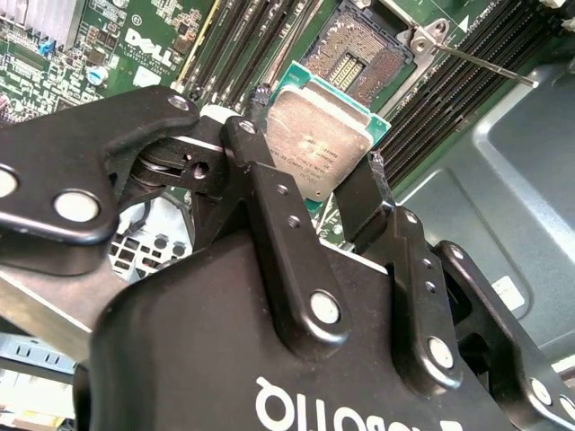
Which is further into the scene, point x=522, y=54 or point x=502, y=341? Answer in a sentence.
Of point x=522, y=54 and point x=502, y=341, the more distant from the viewpoint is point x=522, y=54.
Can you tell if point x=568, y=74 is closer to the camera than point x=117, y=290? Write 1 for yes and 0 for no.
0
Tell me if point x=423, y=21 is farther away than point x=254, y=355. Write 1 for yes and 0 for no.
1
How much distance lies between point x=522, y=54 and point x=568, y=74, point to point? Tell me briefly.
Straight-line distance, point x=522, y=54 to point x=568, y=74: 2.5cm.
